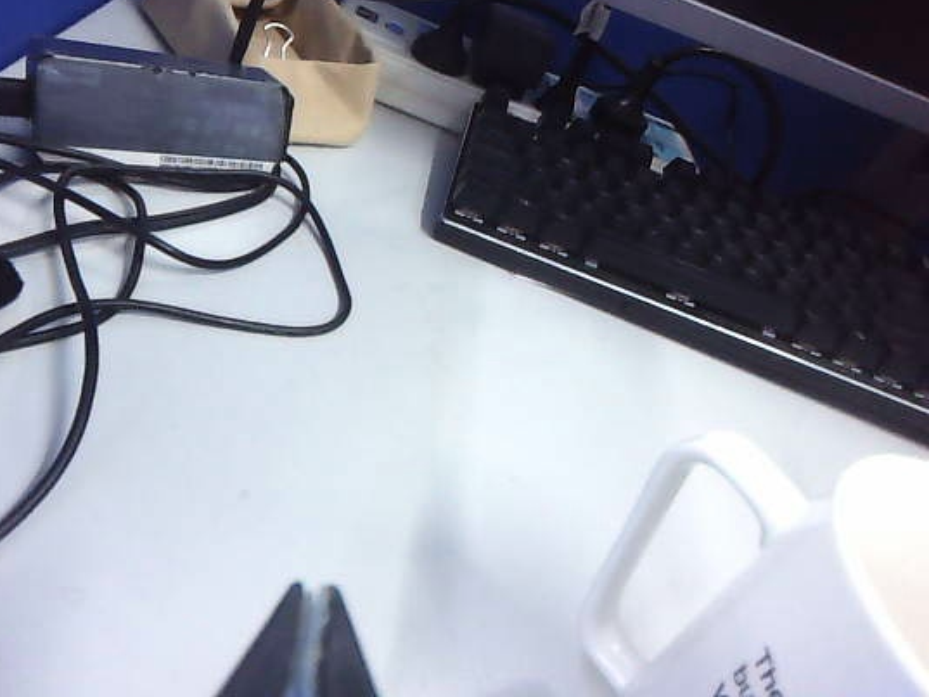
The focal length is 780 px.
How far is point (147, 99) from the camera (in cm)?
34.2
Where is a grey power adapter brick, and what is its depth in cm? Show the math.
Position in the image: (160, 109)
Edges: (32, 92), (289, 128)
Apparent size = sqrt((289 - 32)^2 + (128 - 92)^2) = 260 px
Real size ≈ 11.1 cm
Depth = focal length * real size / apparent size = 780 * 11.1 / 260 = 33.3 cm
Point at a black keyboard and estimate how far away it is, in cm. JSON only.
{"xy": [687, 256], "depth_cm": 42.2}
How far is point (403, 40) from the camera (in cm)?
52.1
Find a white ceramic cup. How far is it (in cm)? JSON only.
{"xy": [791, 595], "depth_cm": 15.0}
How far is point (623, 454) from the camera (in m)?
0.337
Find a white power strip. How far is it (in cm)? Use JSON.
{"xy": [416, 78], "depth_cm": 50.1}
